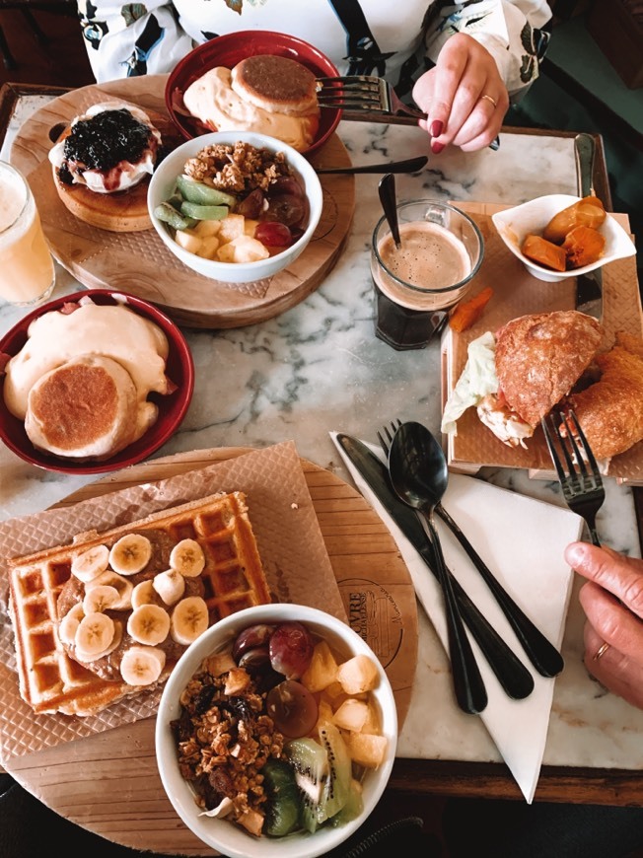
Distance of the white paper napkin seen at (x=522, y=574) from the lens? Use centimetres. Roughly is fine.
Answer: ~60 cm
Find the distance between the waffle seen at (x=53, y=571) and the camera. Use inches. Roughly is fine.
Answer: ~22 in
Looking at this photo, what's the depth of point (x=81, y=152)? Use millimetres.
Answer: ~652 mm
